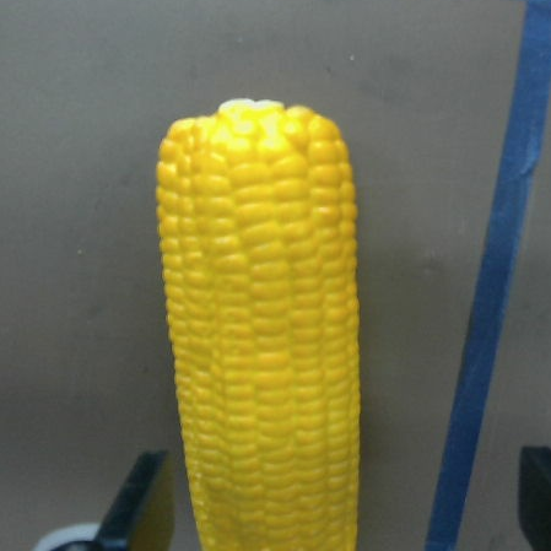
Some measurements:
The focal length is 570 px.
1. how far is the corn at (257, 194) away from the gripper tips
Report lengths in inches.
3.3 inches
